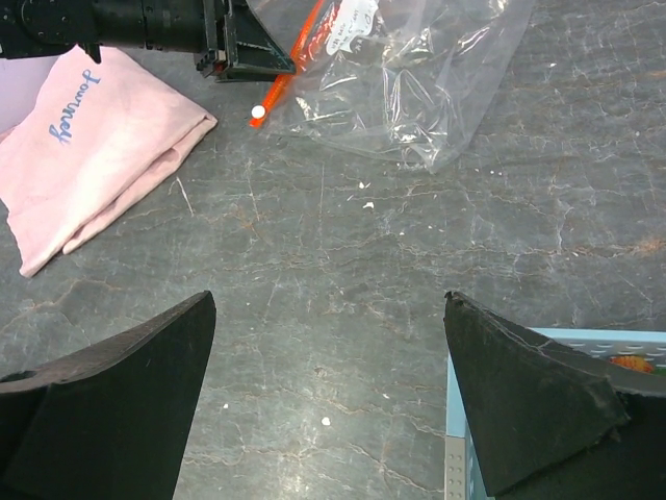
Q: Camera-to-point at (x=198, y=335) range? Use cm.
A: Approximately 13.0 centimetres
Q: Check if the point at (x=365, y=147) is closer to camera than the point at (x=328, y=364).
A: No
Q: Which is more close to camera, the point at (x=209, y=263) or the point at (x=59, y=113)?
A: The point at (x=209, y=263)
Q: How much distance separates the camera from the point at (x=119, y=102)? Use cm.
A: Approximately 53.9 centimetres
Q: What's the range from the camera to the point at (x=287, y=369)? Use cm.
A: Approximately 36.6 centimetres
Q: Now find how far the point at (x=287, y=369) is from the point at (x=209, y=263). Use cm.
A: Approximately 14.9 centimetres
